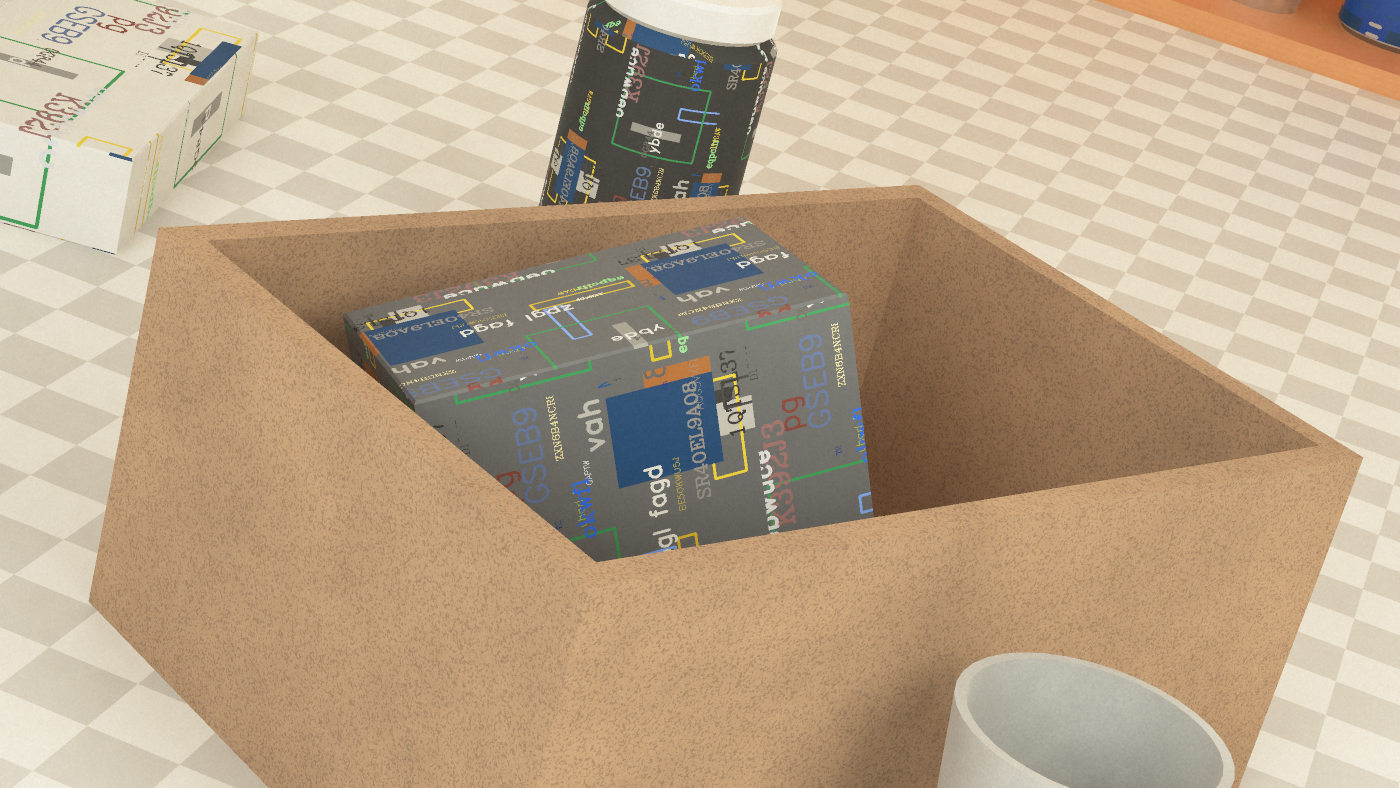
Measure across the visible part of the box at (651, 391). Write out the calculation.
Physical size: about 11.9 cm
Endpoints: (433, 427), (855, 359)
Apparent size = sqrt((855 - 433)^2 + (427 - 359)^2) = 427 px
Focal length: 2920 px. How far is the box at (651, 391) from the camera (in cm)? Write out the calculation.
Distance from the camera = focal length * physical size / apparent size = 2920 * 11.9 / 427 = 81.4 cm
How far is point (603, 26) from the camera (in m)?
1.06
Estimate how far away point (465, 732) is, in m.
0.72
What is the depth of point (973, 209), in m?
1.38
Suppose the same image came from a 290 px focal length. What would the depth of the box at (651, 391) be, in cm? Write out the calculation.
Distance from the camera = focal length * physical size / apparent size = 290 * 11.9 / 427 = 8.1 cm
